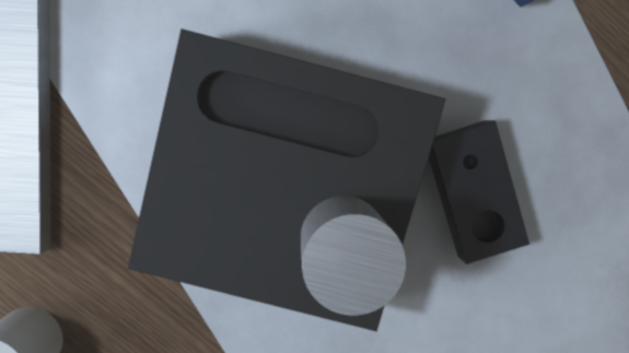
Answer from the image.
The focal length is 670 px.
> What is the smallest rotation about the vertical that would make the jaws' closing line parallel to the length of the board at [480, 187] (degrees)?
71 deg.
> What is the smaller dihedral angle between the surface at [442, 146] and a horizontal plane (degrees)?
0 deg.
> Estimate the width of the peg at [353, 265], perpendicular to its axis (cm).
4cm.
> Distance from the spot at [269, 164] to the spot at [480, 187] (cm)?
11cm.
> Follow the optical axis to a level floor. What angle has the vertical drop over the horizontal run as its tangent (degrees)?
84 deg.
